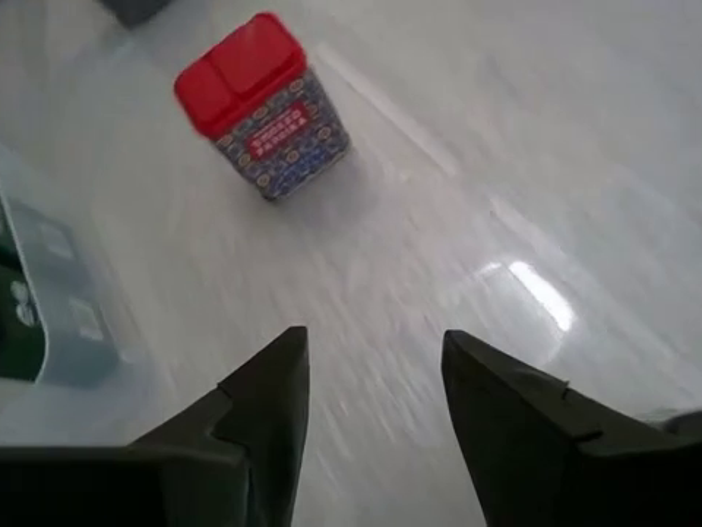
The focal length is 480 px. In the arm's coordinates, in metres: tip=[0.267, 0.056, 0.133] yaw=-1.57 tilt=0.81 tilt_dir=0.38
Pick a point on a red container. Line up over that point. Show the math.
Red container: at (253, 97)
Spot straight below the gripper: (461, 403)
Gap right in the image ≈ -0.073 m
Gap up in the image ≈ 0.136 m
Image right, in the arm's axes = (cos(yaw), sin(yaw)) = (cos(-1.57), sin(-1.57)) = (0.001, -1.000)
Image up, in the arm's axes = (-sin(yaw), cos(yaw)) = (1.000, 0.001)
Move = gap right × image right + gap up × image up = -0.073 × (0.001, -1.000) + 0.136 × (1.000, 0.001) = (0.136, 0.073) m
New position = tip + move = (0.267, 0.056) + (0.136, 0.073) = (0.403, 0.129) m
Distance to move = √(0.136² + 0.073²) = 0.154 m
Lined up already (within 0.02 m)? 0.154 ≥ 0.02, so no
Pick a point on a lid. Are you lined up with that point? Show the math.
Lid: at (256, 60)
Spot straight below the gripper: (461, 403)
Gap right in the image ≈ -0.069 m
Gap up in the image ≈ 0.153 m
Image right, in the arm's axes = (cos(yaw), sin(yaw)) = (cos(-1.57), sin(-1.57)) = (0.001, -1.000)
Image up, in the arm's axes = (-sin(yaw), cos(yaw)) = (1.000, 0.001)
Move = gap right × image right + gap up × image up = -0.069 × (0.001, -1.000) + 0.153 × (1.000, 0.001) = (0.153, 0.069) m
New position = tip + move = (0.267, 0.056) + (0.153, 0.069) = (0.420, 0.125) m
Distance to move = √(0.153² + 0.069²) = 0.168 m
Lined up (within 0.02 m)? 0.168 ≥ 0.02, so no
